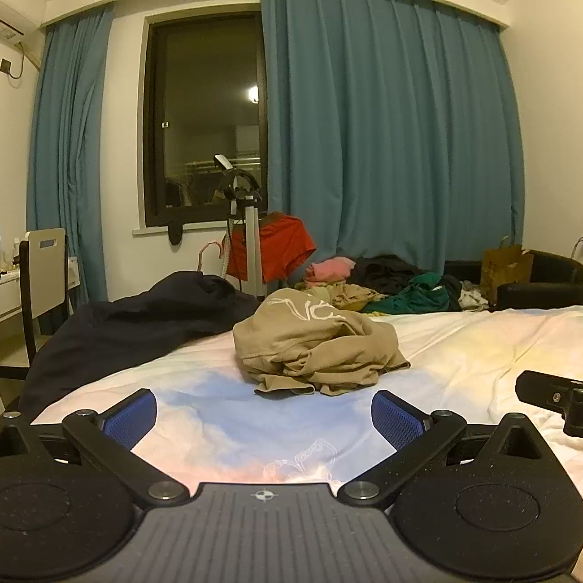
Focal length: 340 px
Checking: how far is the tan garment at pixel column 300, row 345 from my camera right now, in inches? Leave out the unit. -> 19.5
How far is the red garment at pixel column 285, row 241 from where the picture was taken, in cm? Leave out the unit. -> 137.7
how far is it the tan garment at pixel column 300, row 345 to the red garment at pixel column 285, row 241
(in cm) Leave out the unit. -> 94.5
